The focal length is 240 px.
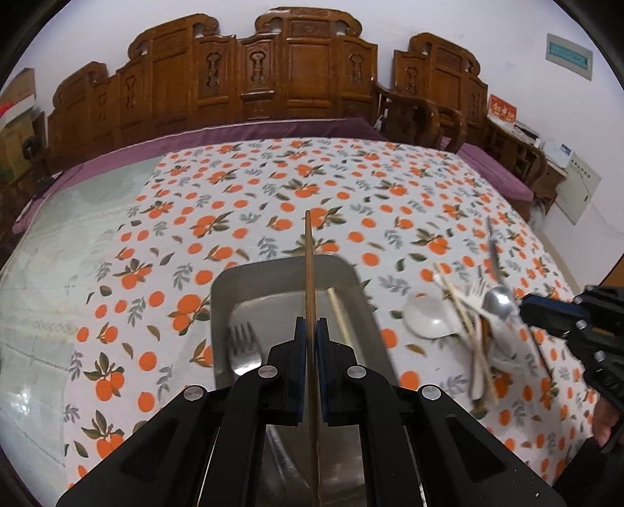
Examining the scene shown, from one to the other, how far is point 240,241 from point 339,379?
0.25 metres

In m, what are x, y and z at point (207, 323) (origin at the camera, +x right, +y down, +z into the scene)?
(-0.103, 0.057, 0.218)

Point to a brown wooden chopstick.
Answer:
(309, 265)

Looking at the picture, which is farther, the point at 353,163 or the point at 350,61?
the point at 350,61

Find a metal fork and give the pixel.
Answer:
(244, 349)

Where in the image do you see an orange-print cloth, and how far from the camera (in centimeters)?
(351, 187), 39.2 centimeters

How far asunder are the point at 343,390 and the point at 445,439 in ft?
0.13

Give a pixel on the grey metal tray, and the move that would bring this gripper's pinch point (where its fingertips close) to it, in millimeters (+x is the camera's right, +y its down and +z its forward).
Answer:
(224, 288), offset (-75, -15, 67)

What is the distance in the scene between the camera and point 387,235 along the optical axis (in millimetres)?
316

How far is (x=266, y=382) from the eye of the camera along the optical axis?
0.245 ft

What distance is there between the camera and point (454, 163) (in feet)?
1.79

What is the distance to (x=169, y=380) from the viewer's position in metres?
0.17

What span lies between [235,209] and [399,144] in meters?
0.50

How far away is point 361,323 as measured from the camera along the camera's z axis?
7.87 inches

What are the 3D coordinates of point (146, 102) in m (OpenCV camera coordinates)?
(-0.857, -0.843, 0.798)

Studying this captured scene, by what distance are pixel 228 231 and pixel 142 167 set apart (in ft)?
1.26

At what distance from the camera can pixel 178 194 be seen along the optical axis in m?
0.36

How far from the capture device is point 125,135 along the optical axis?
2.831 feet

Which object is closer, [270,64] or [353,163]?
[353,163]

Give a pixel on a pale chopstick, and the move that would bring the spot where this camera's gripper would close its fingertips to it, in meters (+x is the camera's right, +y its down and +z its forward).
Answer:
(337, 314), offset (0.025, 0.013, 0.100)

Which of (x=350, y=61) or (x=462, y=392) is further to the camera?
(x=350, y=61)

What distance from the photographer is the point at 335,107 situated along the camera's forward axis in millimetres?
998
